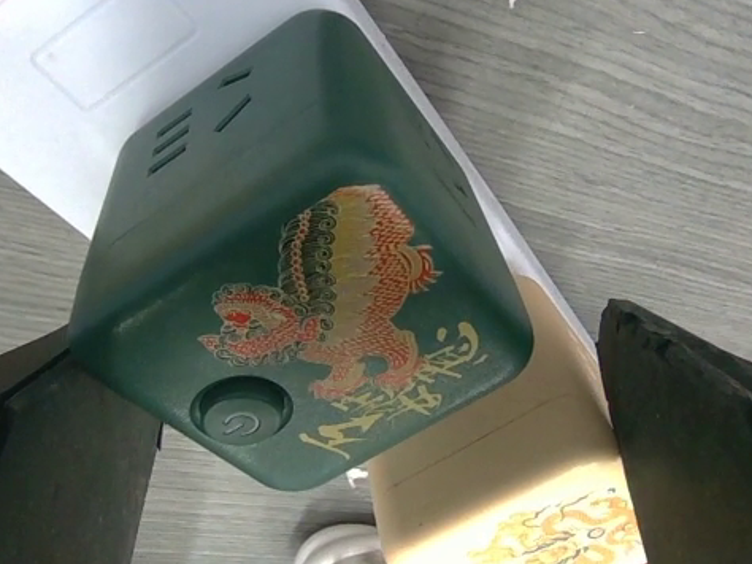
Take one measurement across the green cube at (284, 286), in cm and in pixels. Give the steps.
Actual size ≈ 7.4 cm
Edges: (161, 113), (395, 442)
Apparent size = √((395 − 161)² + (442 − 113)²) = 404 px
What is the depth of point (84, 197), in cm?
14.2
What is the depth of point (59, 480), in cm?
9.1
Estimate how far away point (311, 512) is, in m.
0.28
